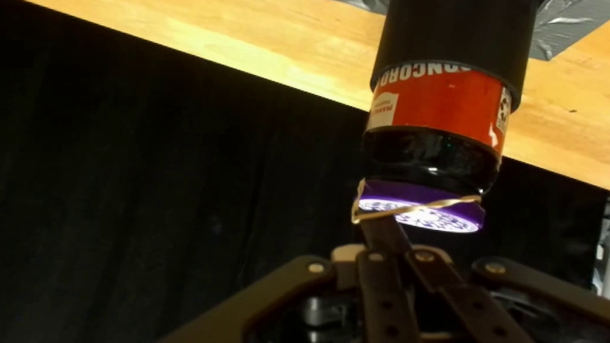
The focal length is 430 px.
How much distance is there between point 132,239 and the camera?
0.660 metres

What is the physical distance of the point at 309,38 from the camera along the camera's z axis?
1.177 feet

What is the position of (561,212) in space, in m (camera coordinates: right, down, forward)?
(0.518, 0.083, 0.875)

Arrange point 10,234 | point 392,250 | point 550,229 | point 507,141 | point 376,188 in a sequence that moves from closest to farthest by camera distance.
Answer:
point 392,250 < point 376,188 < point 507,141 < point 10,234 < point 550,229

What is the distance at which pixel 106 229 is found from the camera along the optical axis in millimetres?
650

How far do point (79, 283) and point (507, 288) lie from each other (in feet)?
2.186

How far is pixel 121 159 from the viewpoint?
664 mm

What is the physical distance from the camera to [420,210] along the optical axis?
20.2 cm

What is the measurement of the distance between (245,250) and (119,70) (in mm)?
352

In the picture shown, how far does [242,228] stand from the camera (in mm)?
714

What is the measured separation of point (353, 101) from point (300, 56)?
4.04 inches

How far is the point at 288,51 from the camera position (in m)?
0.391

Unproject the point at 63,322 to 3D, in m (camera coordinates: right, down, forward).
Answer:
(-0.359, 0.224, 0.628)

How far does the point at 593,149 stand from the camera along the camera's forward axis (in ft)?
1.438

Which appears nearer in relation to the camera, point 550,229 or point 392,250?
point 392,250

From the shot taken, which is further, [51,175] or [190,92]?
[190,92]

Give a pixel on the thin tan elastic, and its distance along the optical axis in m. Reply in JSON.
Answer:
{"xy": [427, 207], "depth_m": 0.200}

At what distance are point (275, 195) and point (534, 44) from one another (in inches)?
19.88
